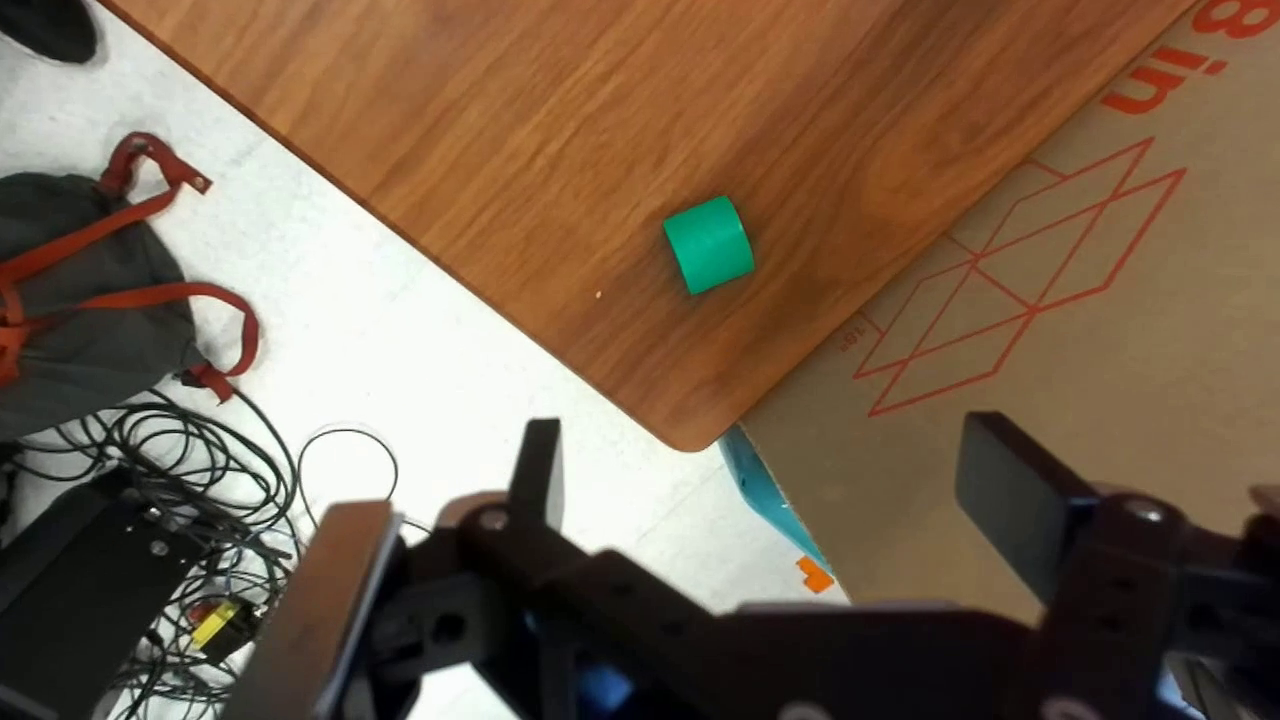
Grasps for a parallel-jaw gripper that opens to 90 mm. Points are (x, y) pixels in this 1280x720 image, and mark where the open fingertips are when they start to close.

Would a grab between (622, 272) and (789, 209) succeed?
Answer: Yes

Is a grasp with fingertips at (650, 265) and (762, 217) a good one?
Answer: Yes

